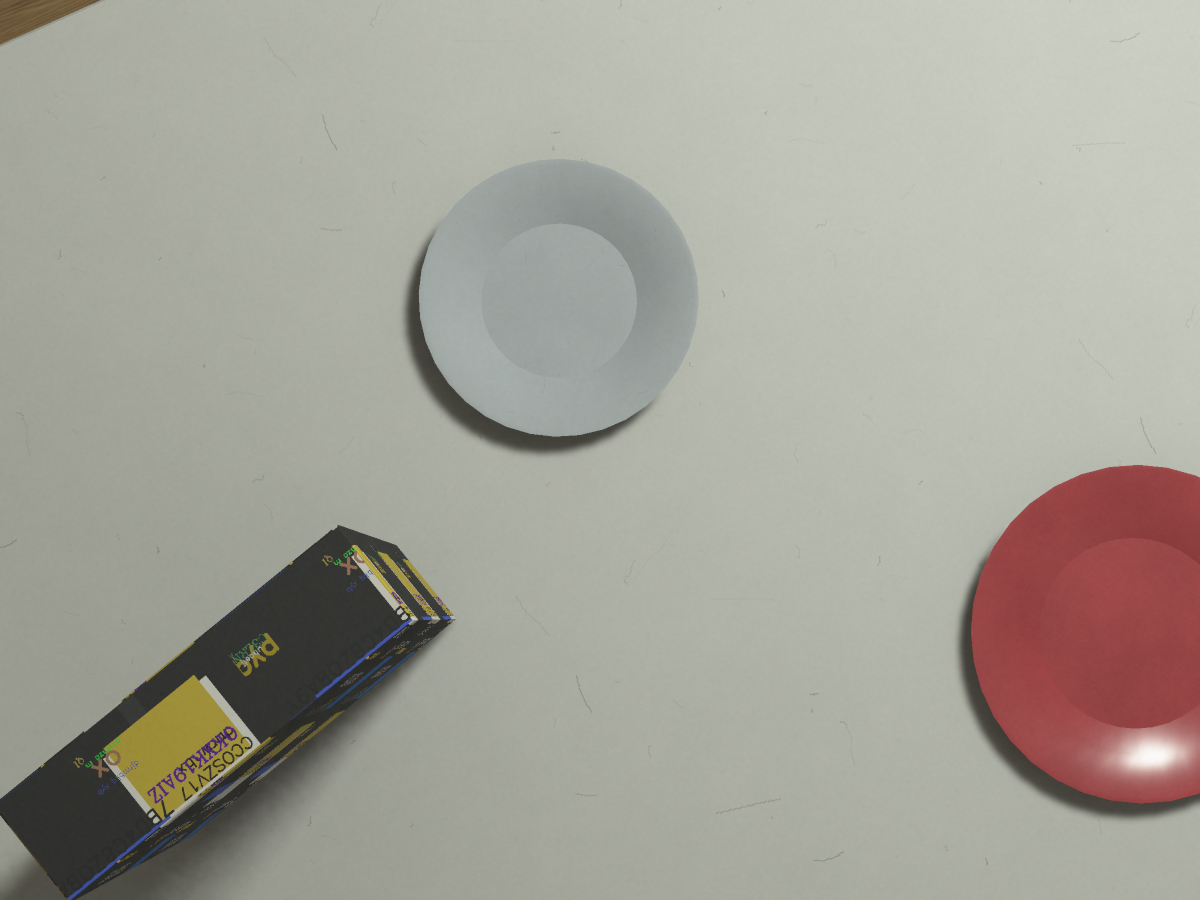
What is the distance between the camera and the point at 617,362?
1.273 m

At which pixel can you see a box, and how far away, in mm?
[225, 710], 975 mm

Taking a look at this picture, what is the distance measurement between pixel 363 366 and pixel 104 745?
1.194ft

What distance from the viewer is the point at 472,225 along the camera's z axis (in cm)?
127.2

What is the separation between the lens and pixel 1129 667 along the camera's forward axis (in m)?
1.263

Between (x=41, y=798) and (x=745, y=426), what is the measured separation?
0.481m

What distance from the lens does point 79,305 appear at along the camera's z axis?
1.282m

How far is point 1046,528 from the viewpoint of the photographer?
1260 mm

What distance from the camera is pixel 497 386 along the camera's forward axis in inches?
49.86

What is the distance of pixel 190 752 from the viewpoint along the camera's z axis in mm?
974

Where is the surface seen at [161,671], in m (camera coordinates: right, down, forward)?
(-0.195, 0.099, 0.976)

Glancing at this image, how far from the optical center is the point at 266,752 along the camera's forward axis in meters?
1.052

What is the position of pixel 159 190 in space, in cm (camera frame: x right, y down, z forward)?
(-25.9, -15.2, 128.7)

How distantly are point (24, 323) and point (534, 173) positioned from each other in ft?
1.019

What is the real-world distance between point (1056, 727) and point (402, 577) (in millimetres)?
399
